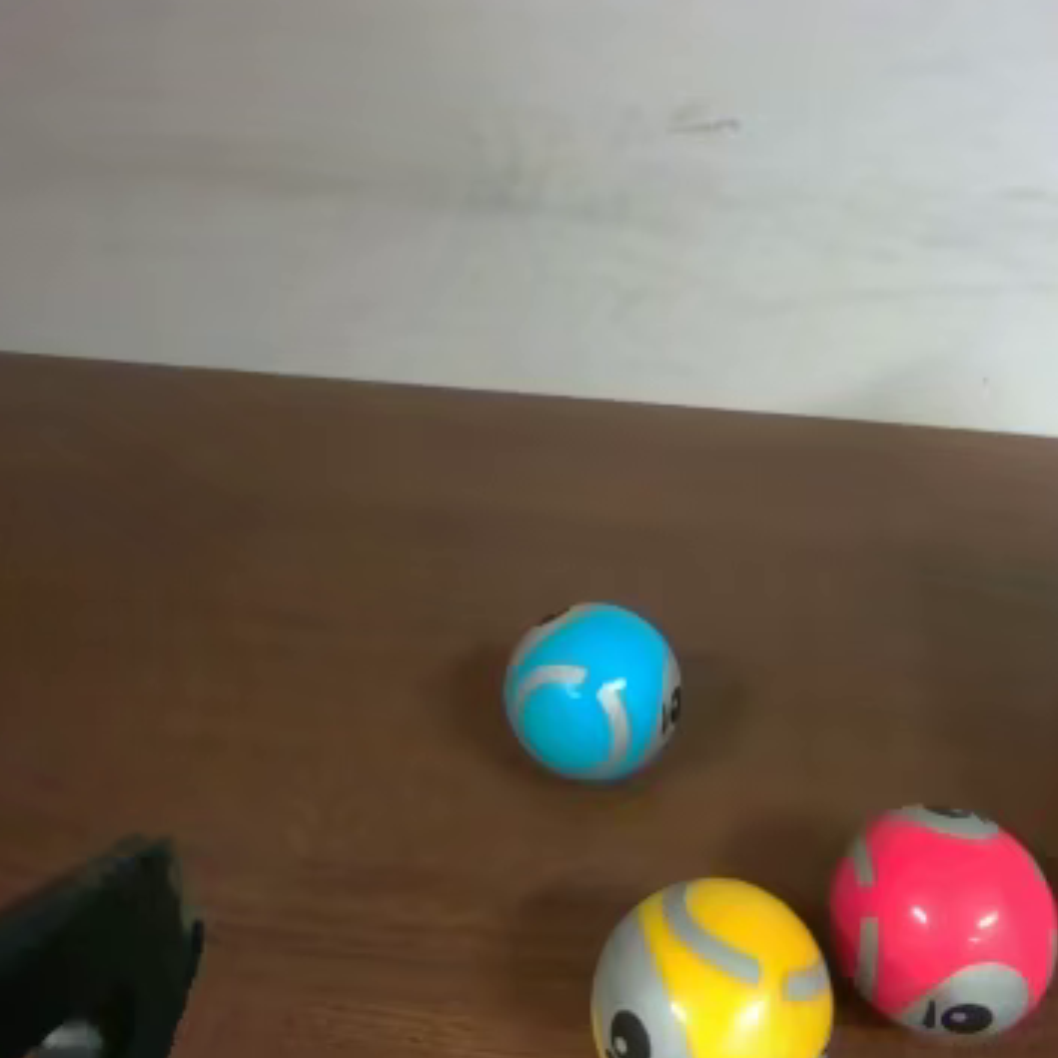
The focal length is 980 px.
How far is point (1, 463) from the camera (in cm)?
53.4
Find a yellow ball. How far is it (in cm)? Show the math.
Location: (711, 1002)
Edges: (597, 975), (828, 975)
Apparent size = 828 - 597 = 231 px
Real size ≈ 5.6 cm
Depth = focal length · real size / apparent size = 980 · 5.6 / 231 = 23.8 cm
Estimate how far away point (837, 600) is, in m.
0.451
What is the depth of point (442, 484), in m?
0.535
